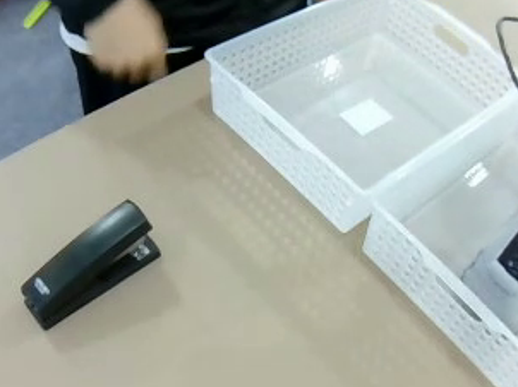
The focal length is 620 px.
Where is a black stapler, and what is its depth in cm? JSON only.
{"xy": [114, 249], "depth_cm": 47.8}
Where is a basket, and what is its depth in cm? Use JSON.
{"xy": [343, 89], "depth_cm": 65.6}
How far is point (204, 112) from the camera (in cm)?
62.8
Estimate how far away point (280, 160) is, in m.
0.57
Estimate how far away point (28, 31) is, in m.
2.06
